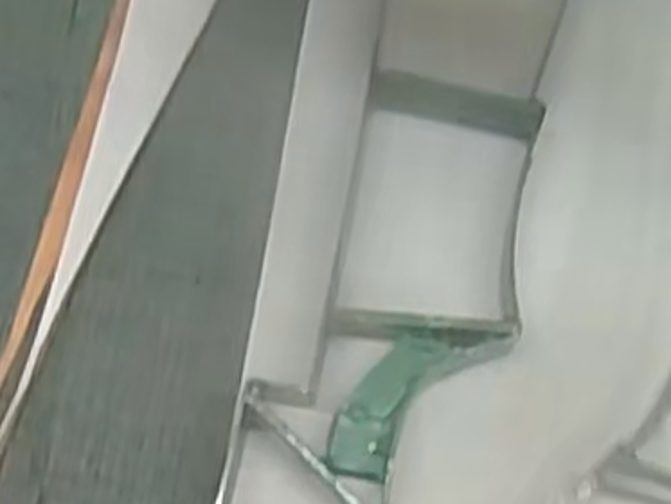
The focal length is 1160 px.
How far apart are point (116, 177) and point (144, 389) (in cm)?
8.8

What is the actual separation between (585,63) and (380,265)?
0.401 feet

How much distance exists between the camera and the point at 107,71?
1.622 feet

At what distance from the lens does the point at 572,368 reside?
44.6 centimetres

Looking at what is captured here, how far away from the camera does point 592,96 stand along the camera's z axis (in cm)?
47.8

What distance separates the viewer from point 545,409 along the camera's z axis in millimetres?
443

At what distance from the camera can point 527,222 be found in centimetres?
46.5

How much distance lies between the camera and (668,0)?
489mm

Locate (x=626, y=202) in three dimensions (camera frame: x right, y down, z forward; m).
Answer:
(0.118, -0.020, 0.466)

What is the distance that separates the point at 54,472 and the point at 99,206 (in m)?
0.107

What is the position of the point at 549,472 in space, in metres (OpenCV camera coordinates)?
(0.082, 0.084, 0.437)

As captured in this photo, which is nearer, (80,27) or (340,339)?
(340,339)

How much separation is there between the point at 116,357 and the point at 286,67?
0.452ft

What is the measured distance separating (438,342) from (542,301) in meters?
0.052

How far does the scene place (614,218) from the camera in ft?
1.524

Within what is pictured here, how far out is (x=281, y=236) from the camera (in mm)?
468

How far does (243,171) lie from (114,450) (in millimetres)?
122

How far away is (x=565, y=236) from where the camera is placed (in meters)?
0.463

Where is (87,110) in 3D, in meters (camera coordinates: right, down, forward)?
(-0.102, -0.058, 0.489)
